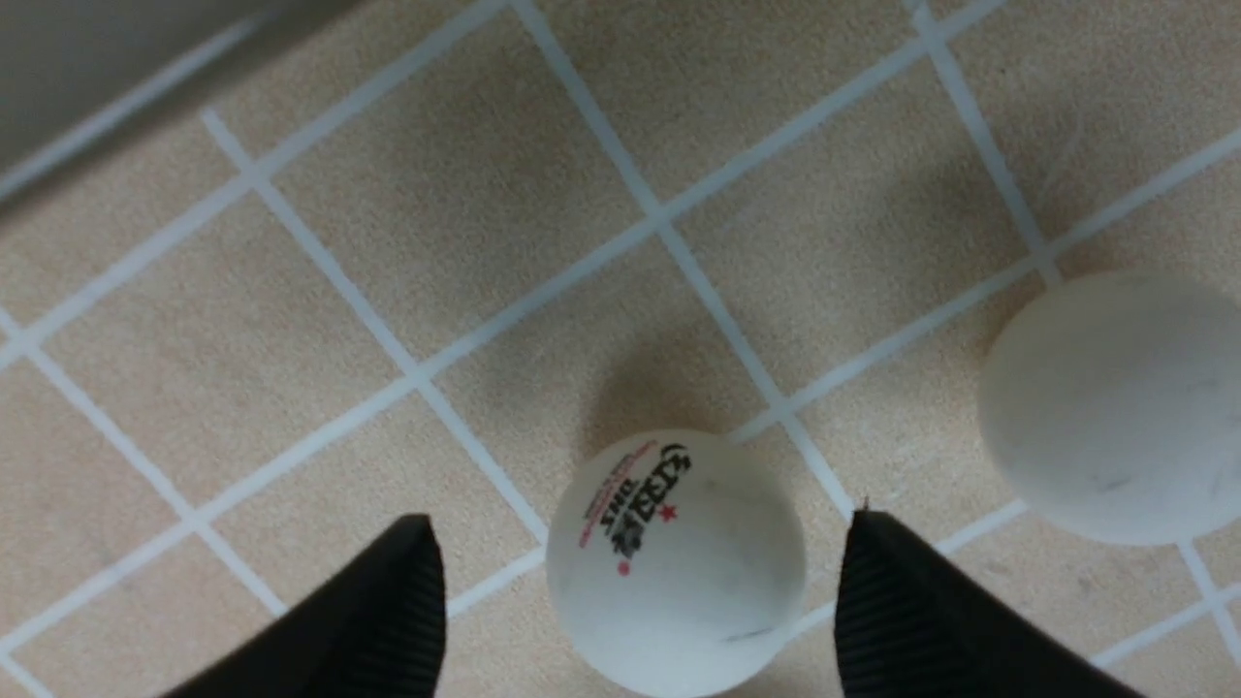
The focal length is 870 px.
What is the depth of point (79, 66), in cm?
12.8
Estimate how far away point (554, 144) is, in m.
0.133
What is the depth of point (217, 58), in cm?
12.8
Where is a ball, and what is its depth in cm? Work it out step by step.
Location: (674, 536)
Endpoints: (546, 563), (806, 563)
Apparent size = 806 - 546 = 260 px
Actual size ≈ 3.7 cm
Depth = focal length · actual size / apparent size = 870 · 3.7 / 260 = 12.4 cm
